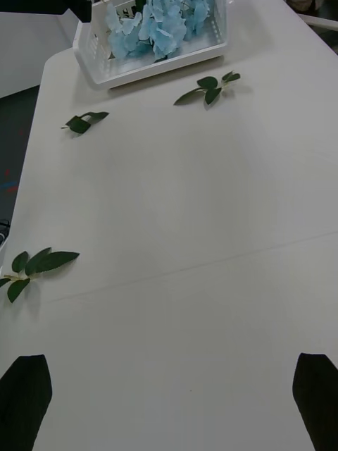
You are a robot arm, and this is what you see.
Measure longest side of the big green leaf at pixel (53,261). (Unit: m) 0.073 m
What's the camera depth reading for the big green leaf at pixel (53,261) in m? 0.476 m
